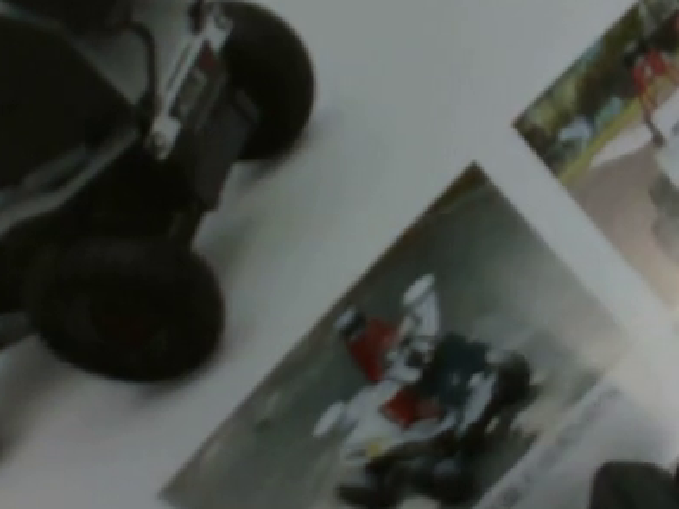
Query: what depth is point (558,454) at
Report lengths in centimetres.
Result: 13.5
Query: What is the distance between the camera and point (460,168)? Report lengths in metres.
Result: 0.118
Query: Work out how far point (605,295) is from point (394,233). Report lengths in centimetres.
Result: 2.9
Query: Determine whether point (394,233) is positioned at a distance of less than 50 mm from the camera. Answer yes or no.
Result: no
